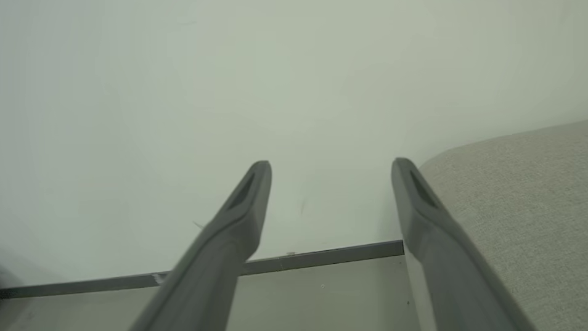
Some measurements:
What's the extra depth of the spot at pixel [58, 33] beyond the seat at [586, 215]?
306 mm
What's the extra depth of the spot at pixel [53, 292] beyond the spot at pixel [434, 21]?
520 mm
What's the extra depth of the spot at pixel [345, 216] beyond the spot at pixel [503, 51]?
228 mm
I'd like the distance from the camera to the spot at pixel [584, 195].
267 mm
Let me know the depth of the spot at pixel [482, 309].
59 mm
